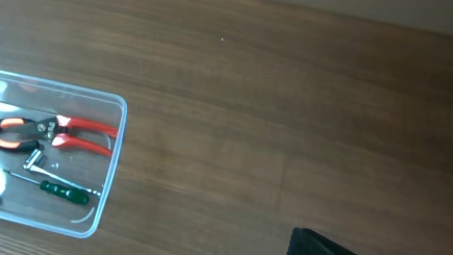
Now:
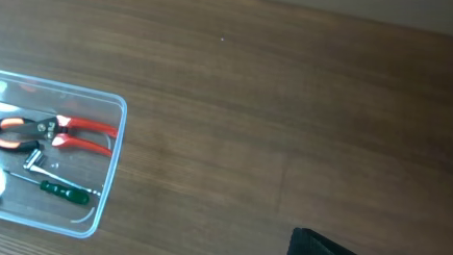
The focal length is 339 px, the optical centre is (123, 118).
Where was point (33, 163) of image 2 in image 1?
[33, 164]
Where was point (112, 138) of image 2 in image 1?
[112, 139]
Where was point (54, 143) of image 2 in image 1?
[54, 143]
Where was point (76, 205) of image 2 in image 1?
[76, 205]
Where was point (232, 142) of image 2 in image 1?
[232, 142]
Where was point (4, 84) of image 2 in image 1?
[4, 84]
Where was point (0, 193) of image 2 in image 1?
[0, 193]
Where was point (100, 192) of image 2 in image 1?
[100, 192]
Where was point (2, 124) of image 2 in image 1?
[2, 124]
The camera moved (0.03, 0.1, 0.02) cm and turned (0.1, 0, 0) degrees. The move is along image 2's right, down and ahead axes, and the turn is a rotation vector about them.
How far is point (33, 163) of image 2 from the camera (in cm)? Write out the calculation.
Same point in image 1: (33, 164)
Lens distortion: small
With the camera's turn undone = (33, 164) rotated by (-0.1, 0, 0) degrees = (33, 165)
Parallax in y = 165 − 163 = 2 px, too small to triangulate
Estimated depth ≈ 51.0 cm
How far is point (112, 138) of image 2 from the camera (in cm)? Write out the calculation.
Same point in image 1: (112, 139)
Lens distortion: small
With the camera's turn undone = (112, 139) rotated by (-0.1, 0, 0) degrees = (112, 140)
Parallax in y = 140 − 138 = 2 px, too small to triangulate
Estimated depth ≈ 52.5 cm
